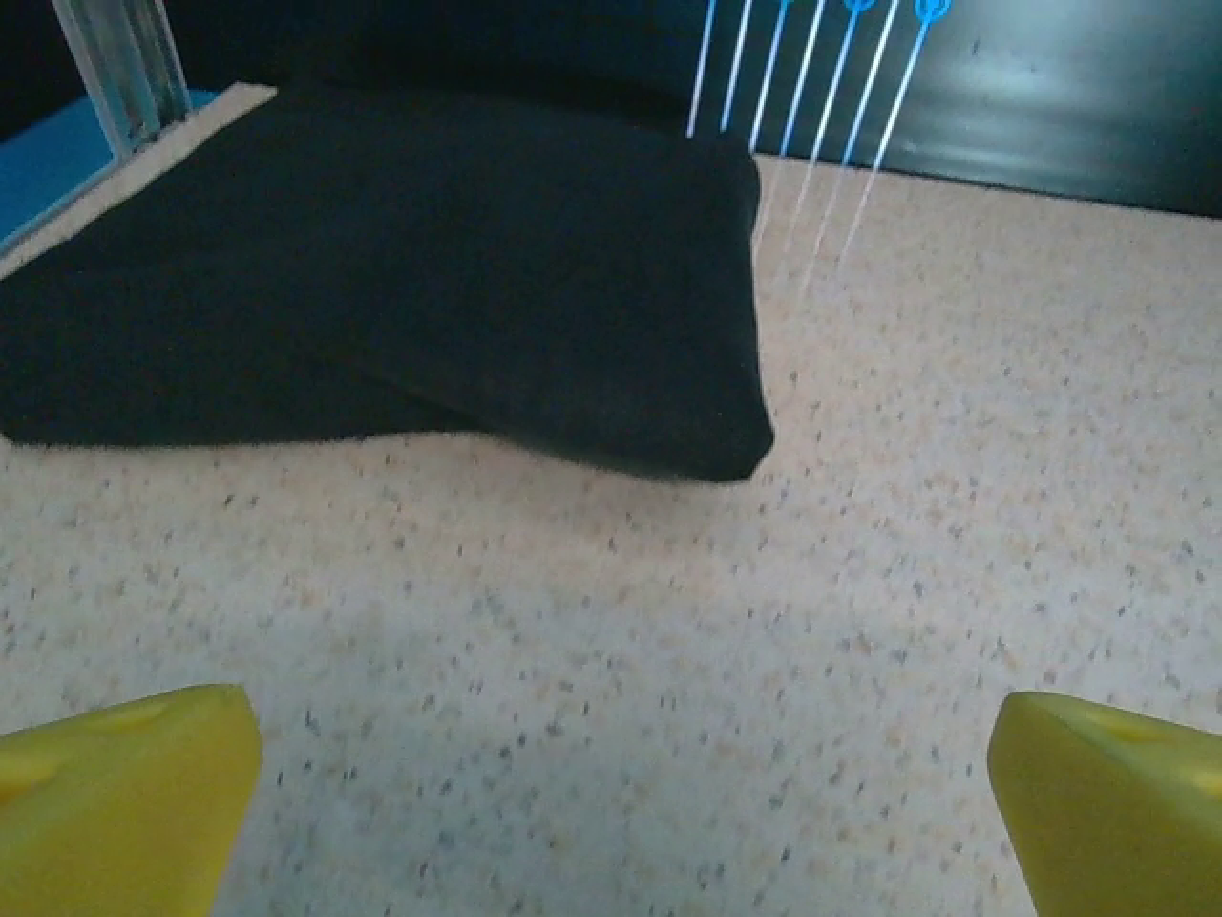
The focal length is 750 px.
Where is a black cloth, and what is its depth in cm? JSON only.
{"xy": [537, 262], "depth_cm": 24.9}
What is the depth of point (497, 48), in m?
0.41
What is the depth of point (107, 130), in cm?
39.9
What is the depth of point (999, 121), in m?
0.41
